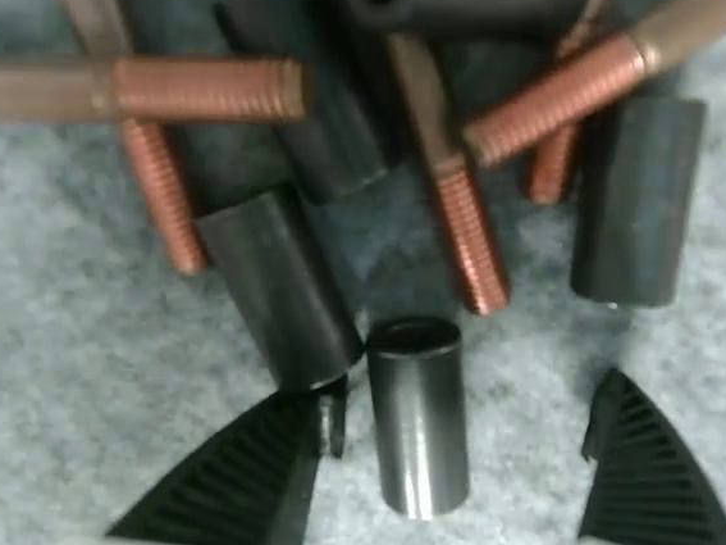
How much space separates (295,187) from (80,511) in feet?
0.262

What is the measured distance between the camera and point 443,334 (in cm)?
10.3

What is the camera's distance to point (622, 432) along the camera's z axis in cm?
9.6

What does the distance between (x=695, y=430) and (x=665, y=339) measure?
0.070ft

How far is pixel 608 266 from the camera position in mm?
91

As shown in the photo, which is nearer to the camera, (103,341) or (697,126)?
(697,126)

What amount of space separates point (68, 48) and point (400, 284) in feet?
0.218

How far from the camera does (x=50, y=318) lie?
4.26 inches

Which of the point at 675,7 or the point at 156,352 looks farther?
the point at 156,352

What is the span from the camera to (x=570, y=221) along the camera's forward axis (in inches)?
3.95

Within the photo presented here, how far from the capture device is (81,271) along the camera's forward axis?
0.345ft

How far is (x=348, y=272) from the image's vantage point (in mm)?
104

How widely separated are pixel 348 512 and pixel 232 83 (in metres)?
0.085

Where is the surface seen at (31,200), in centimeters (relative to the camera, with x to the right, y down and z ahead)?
(-5.7, -1.2, 10.2)

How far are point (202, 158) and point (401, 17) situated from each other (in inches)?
1.79

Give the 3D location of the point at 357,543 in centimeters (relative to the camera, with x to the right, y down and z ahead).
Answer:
(-0.1, 5.6, 12.1)

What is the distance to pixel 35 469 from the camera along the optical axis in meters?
0.118

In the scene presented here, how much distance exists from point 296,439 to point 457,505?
3.5 centimetres

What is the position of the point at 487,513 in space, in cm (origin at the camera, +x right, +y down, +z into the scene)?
(2.6, 4.9, 11.8)

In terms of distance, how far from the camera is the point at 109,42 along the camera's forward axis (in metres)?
0.093

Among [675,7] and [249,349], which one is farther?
[249,349]
